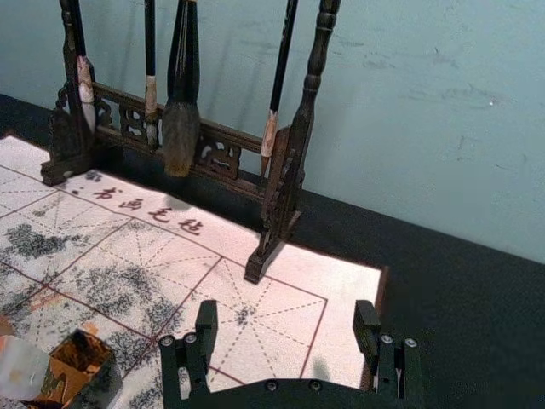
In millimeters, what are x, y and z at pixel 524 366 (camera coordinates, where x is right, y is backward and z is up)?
(192, -252, -123)

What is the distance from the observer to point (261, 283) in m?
0.289

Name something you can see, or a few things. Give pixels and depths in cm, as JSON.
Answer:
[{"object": "box", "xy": [100, 385], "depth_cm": 17.1}, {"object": "block", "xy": [21, 371], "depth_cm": 12.9}]

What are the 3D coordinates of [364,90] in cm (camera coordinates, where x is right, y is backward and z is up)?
(10.1, -35.9, 12.2)

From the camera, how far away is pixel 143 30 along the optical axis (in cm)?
41.7

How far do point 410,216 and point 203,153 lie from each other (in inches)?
9.98

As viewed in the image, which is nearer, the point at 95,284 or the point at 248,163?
the point at 95,284

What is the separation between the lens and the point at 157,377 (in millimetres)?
210

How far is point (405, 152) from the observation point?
0.370m

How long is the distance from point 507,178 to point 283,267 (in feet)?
0.830

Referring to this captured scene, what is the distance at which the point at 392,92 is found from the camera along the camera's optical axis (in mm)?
350

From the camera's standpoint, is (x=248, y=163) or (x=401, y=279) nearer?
(x=401, y=279)

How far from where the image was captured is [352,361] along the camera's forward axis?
239 mm

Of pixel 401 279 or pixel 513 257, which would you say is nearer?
pixel 401 279

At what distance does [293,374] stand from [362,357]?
55 mm

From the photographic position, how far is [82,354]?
0.188 metres

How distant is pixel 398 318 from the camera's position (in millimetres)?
277

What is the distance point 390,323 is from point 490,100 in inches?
9.25
